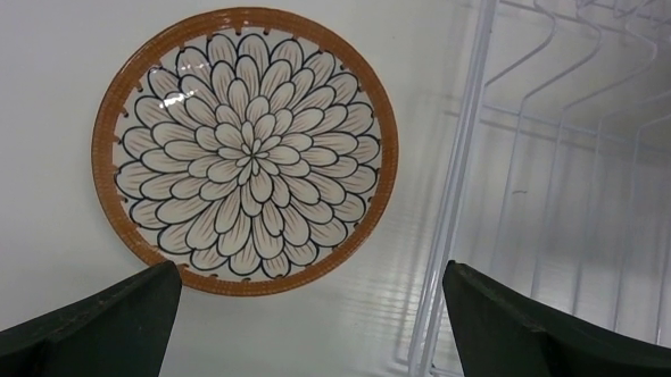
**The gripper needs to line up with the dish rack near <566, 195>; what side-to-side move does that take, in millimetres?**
191 mm right

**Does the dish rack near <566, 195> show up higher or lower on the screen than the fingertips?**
Higher

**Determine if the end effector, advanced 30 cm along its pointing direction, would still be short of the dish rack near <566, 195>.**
No

